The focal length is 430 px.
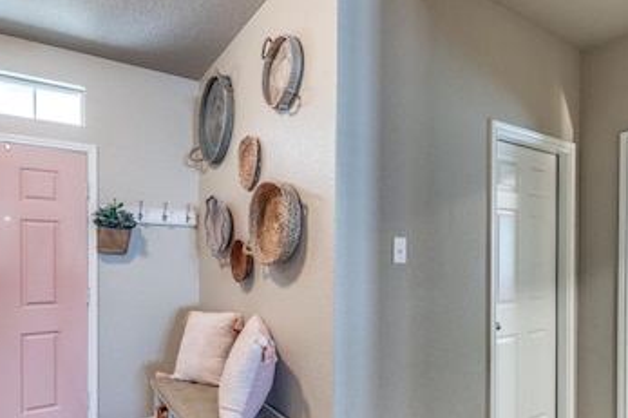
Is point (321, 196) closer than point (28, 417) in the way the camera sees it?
Yes

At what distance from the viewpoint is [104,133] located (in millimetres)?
3039

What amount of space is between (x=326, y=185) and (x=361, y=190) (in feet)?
0.48

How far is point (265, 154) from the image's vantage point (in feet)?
7.57

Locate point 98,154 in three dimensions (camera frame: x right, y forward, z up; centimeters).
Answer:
(-146, 299, 34)

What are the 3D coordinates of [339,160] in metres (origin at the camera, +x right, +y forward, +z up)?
(0.10, 1.77, 0.18)

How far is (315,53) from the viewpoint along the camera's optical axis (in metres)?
1.95

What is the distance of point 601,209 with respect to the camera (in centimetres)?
267

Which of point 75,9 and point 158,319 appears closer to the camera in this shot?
point 75,9

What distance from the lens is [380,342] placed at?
1786 mm

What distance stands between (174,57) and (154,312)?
5.85 ft

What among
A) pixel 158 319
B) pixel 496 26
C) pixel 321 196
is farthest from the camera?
pixel 158 319

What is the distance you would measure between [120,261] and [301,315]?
1722 mm

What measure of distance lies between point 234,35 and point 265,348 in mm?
1920

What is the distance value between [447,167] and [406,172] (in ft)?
0.93

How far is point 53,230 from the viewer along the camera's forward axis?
2804mm

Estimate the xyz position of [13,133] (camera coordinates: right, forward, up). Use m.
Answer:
(-1.86, 2.76, 0.44)

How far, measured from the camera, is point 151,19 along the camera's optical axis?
2627 millimetres

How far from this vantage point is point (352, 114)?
1827mm

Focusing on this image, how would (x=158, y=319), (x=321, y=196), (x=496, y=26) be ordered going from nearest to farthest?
(x=321, y=196) < (x=496, y=26) < (x=158, y=319)

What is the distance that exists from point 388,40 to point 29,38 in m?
2.31

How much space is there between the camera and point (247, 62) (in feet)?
8.54
